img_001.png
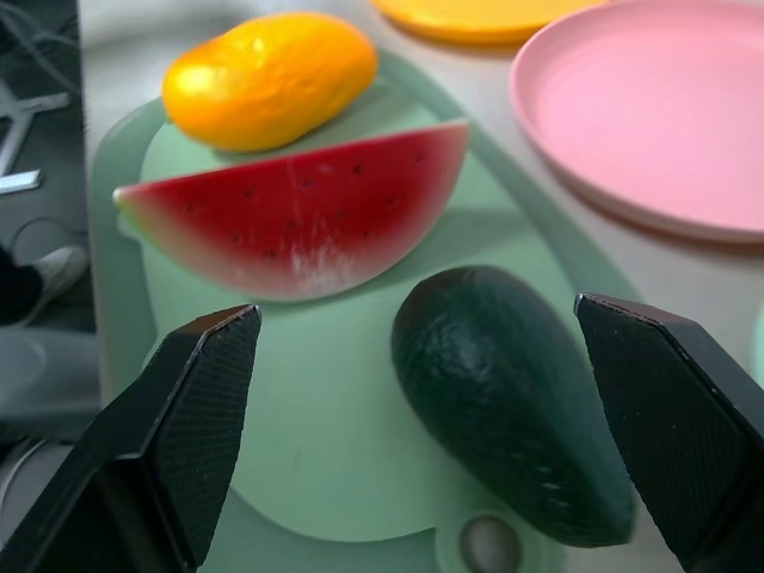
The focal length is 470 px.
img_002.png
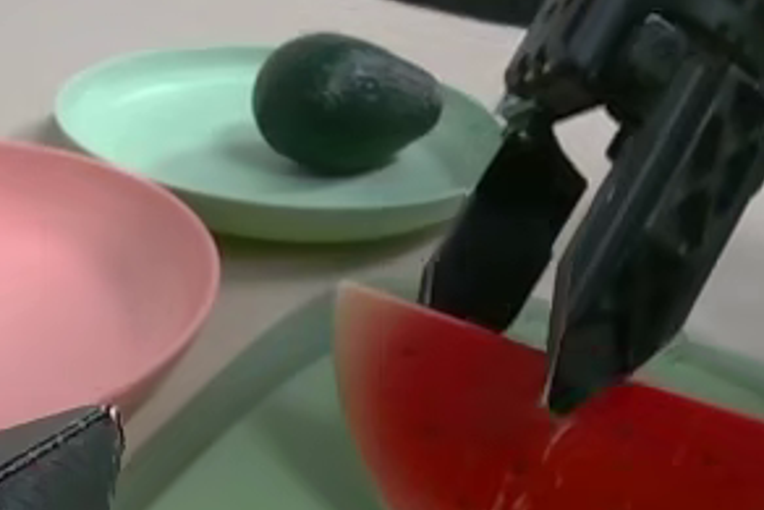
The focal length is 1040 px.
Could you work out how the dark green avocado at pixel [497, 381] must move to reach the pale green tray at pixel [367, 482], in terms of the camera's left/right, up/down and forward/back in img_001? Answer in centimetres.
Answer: left: 3.4 centimeters, then down: 3.9 centimeters, then forward: 3.1 centimeters
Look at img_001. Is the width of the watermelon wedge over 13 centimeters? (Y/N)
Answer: N
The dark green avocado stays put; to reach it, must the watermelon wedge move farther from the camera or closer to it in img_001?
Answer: closer
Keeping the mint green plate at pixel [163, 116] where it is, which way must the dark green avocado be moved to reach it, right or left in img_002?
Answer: left
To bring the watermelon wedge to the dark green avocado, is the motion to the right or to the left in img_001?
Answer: right
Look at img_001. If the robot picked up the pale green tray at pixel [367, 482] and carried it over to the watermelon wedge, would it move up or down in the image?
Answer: up
